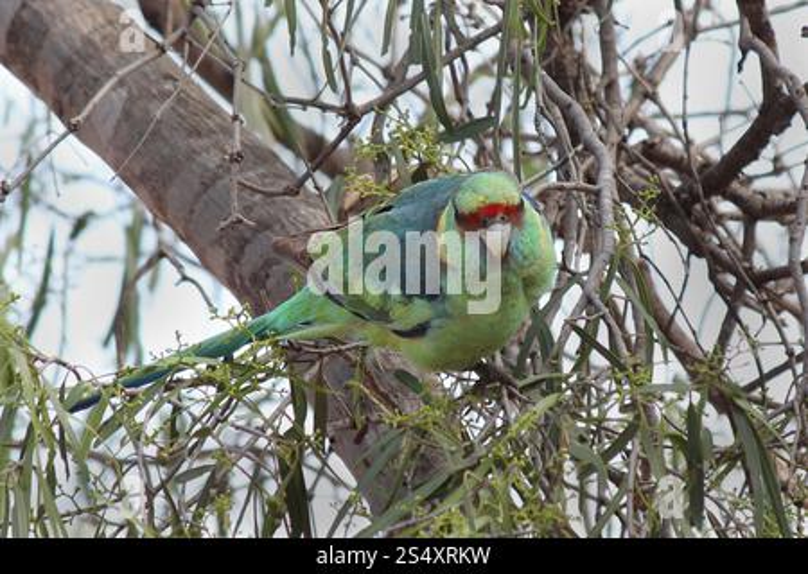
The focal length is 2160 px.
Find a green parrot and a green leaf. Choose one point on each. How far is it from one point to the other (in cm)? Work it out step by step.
Green parrot: pixel (408, 284), depth ~ 129.0 cm
Green leaf: pixel (695, 465), depth ~ 106.6 cm
Gap across the image ~ 16.8 cm
Depth gap = 129.0 - 106.6 = 22.4 cm
Distance = sqrt(gap across the image**2 + depth gap**2) = sqrt(16.8**2 + 22.4**2) = 28.0 cm
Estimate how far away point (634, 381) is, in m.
1.099
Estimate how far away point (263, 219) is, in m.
1.488
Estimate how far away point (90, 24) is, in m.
1.624
